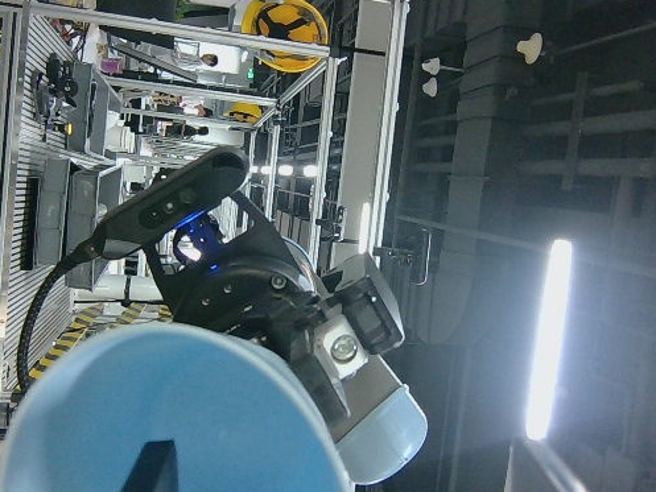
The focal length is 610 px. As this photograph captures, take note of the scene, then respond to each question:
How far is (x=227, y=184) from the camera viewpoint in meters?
0.30

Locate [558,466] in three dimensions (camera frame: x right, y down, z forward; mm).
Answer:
(48, 46, 131)

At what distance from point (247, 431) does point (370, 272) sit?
0.09 meters

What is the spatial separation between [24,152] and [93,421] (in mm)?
1909

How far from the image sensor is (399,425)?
1.378ft

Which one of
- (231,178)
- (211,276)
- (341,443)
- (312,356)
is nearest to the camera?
(312,356)

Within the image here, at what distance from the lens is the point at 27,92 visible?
5.891 ft

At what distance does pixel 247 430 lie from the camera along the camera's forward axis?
17.7 cm

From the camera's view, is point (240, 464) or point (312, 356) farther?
point (312, 356)

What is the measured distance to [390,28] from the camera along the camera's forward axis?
142.8 cm

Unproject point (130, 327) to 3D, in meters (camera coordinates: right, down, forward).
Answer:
(-0.054, 0.022, 0.166)

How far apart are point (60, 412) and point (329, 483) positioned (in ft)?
0.24

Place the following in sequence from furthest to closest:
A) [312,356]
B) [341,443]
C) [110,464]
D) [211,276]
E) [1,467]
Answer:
1. [341,443]
2. [211,276]
3. [312,356]
4. [110,464]
5. [1,467]

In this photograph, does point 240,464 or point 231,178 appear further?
point 231,178

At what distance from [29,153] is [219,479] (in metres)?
1.95

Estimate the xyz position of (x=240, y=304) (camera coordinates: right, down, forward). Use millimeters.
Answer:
(-40, 27, 279)

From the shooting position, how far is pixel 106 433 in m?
0.17

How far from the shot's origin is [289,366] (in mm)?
211

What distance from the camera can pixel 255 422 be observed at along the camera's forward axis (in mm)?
177

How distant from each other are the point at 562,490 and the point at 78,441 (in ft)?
0.38

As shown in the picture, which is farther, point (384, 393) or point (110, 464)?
point (384, 393)

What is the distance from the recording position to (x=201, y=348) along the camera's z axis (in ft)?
0.56

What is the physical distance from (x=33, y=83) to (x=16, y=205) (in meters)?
0.39
